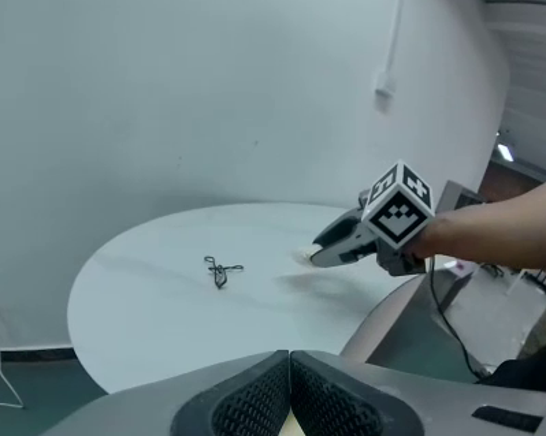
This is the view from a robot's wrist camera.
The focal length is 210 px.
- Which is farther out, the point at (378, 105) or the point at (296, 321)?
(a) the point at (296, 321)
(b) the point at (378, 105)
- b
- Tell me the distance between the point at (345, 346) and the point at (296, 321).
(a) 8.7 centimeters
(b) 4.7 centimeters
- a
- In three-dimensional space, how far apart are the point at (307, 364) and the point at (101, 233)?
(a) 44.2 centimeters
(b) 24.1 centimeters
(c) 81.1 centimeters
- c
